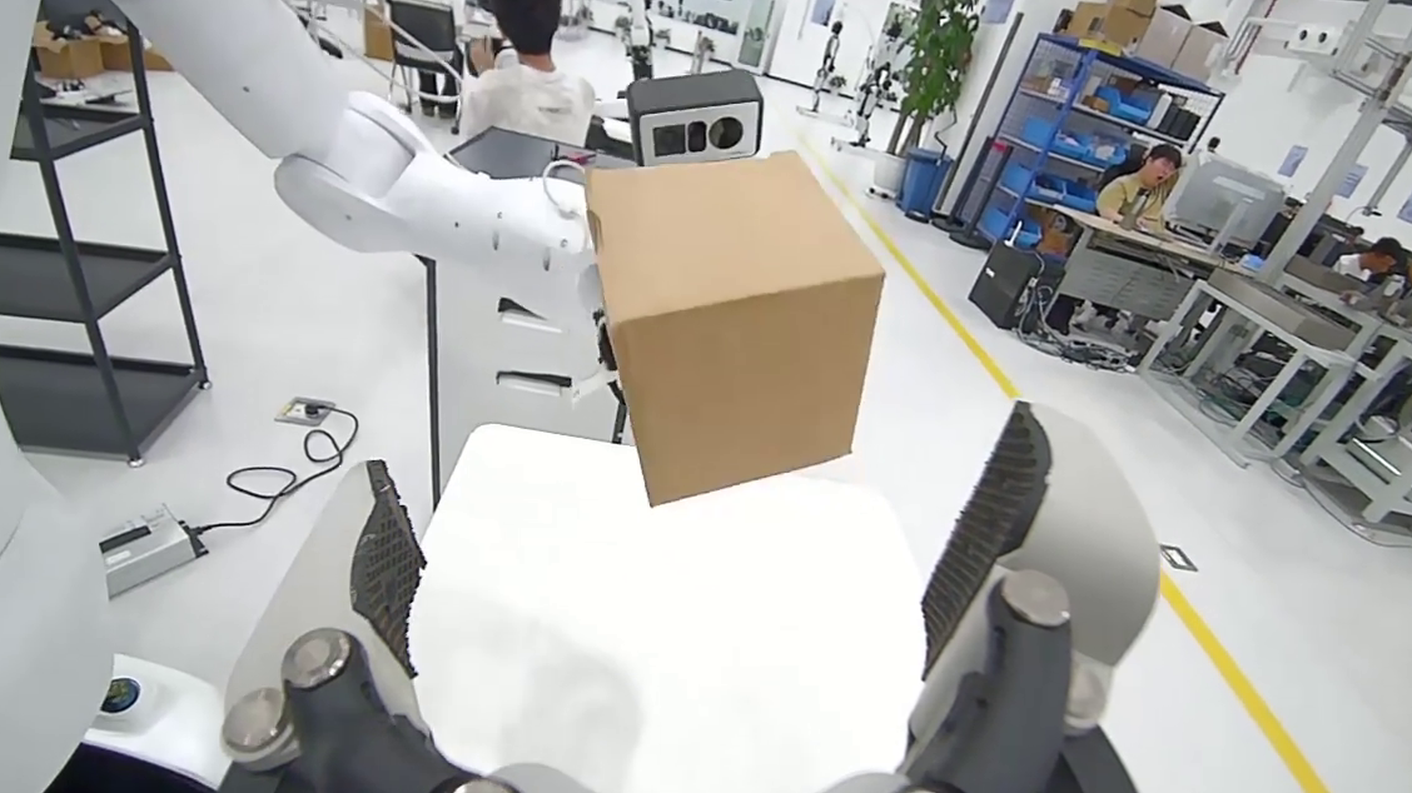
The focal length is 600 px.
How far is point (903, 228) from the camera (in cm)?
474.0
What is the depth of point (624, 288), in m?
0.177
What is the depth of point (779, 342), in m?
0.185
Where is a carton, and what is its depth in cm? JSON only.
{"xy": [734, 323], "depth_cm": 17.7}
